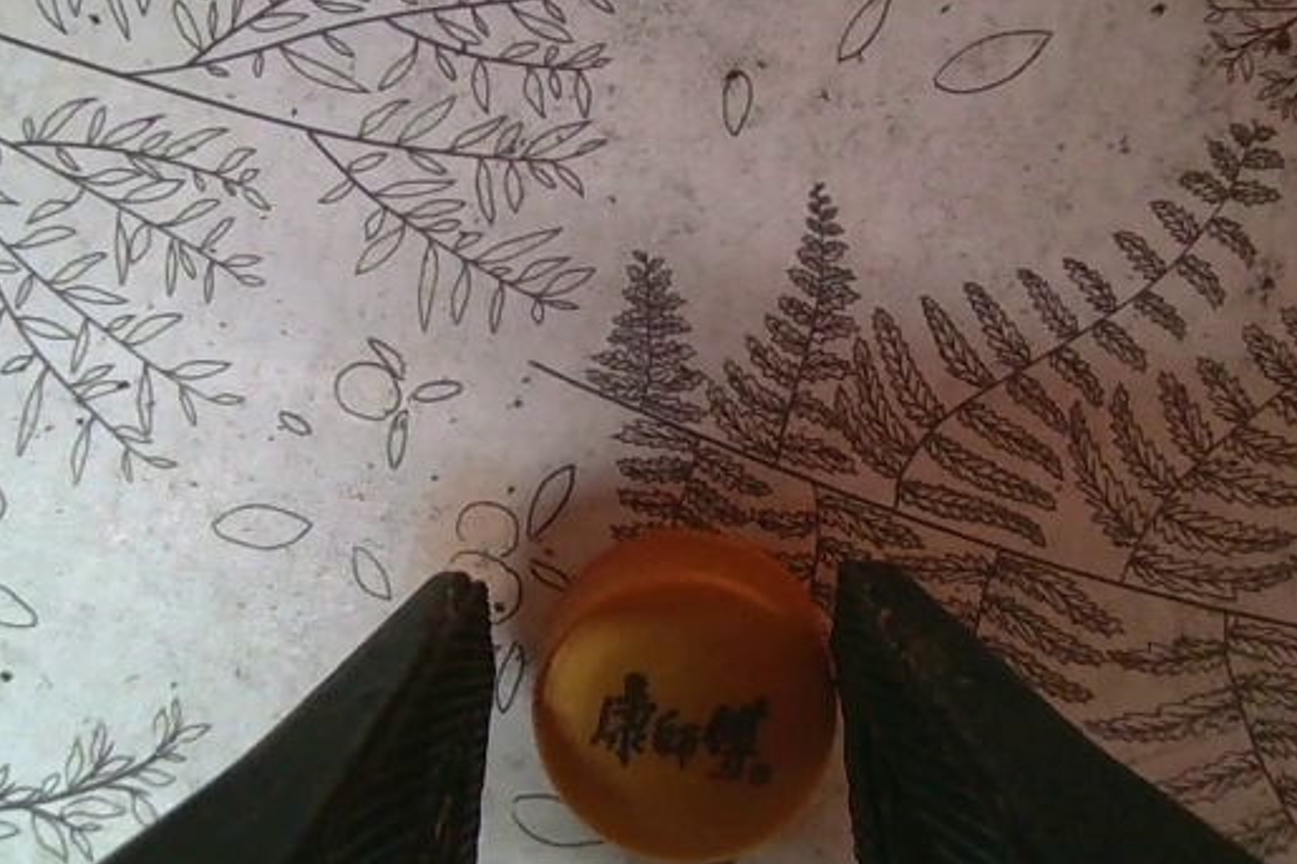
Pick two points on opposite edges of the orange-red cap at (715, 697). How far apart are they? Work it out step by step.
Real size ≈ 2.9 cm
Edges: (532, 697), (834, 697)
Size in the image = 834 - 532 = 302 px
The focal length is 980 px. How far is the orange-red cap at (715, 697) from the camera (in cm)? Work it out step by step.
Distance = focal length * real size / size in the image = 980 * 2.9 / 302 = 9.4 cm
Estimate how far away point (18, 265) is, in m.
0.105
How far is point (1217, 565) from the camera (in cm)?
10.1
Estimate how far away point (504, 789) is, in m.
0.105
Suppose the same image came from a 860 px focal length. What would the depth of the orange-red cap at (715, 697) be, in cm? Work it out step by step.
Distance = focal length * real size / size in the image = 860 * 2.9 / 302 = 8.3 cm
